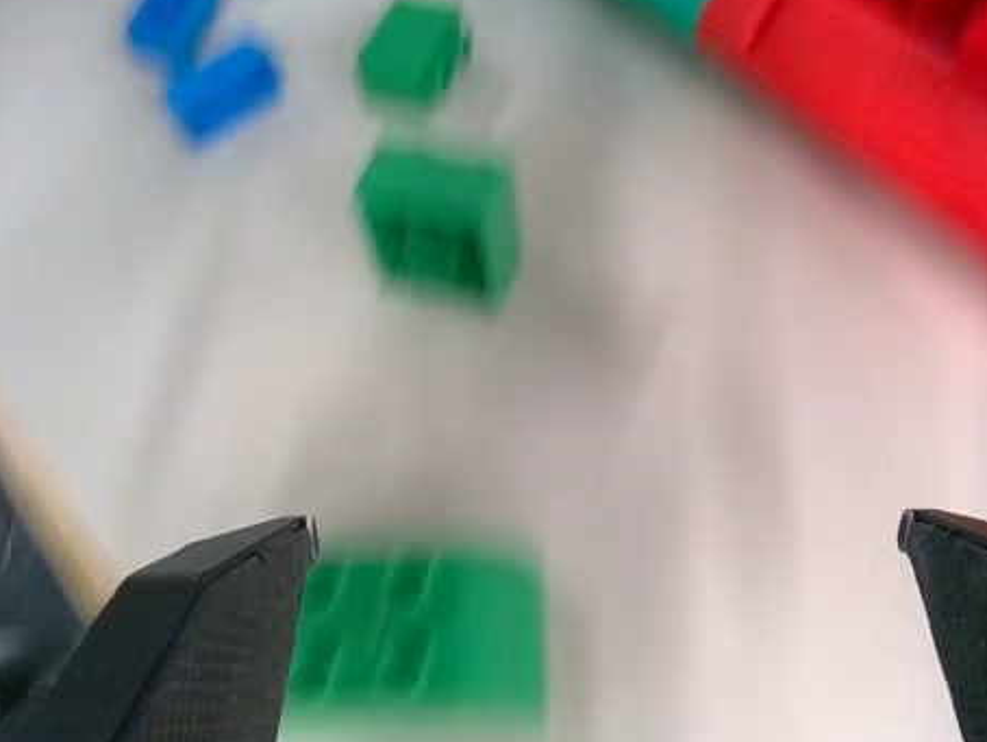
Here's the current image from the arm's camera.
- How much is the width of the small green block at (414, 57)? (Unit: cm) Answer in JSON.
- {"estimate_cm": 2.5}
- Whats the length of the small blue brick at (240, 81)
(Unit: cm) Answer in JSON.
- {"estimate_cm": 3.2}
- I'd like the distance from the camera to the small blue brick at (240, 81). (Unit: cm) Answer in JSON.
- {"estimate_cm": 24.0}
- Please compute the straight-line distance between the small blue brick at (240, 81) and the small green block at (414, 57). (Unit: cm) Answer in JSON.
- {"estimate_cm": 4.9}
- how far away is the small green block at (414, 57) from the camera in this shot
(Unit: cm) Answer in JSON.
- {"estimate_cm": 24.0}
